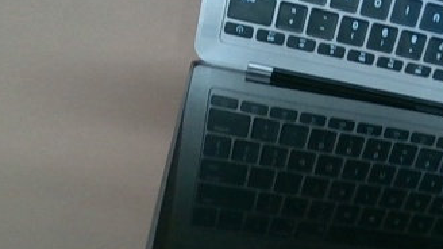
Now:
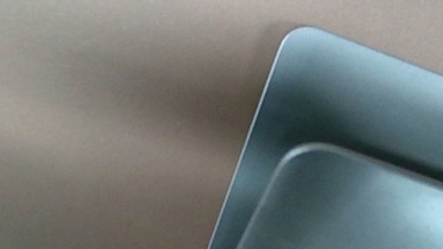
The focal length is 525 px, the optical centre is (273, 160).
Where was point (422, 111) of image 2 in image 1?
out of view
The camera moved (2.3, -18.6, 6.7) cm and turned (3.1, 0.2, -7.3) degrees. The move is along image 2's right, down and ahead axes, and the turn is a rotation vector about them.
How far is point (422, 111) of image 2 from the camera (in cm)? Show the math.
Match in image 1: out of view, so can't triangulate
Depth ≈ 19.5 cm
